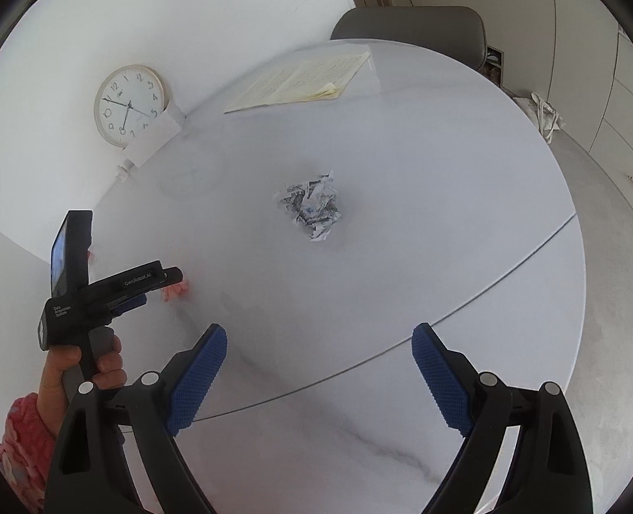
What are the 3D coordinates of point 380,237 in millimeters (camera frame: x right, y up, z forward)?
(62, 19, 241)

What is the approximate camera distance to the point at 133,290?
0.531ft

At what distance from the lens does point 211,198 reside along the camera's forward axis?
36.8 cm

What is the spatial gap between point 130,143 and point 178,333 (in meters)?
0.616

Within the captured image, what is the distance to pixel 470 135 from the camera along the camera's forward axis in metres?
0.252

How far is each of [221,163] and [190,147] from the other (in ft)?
0.592

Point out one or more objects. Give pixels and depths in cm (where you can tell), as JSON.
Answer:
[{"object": "wall clock", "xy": [131, 104], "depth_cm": 48.6}, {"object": "printed paper ball", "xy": [311, 208], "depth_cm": 22.9}, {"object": "round marble-look table", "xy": [401, 275], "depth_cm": 21.8}, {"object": "grey chair", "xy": [405, 23]}]

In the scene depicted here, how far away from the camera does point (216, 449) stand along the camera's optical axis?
20.2cm

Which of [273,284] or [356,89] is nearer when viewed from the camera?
[273,284]

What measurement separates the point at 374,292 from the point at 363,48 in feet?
1.891

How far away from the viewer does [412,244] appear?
0.226 m

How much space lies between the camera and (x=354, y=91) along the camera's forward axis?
1.198ft

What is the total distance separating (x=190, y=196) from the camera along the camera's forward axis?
0.398m

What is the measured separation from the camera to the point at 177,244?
0.356 m

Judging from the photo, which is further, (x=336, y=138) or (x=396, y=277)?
(x=336, y=138)

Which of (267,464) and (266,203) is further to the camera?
(266,203)

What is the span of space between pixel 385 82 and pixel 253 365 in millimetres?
463

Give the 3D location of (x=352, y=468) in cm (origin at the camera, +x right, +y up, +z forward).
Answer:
(3.0, -18.0, 15.9)
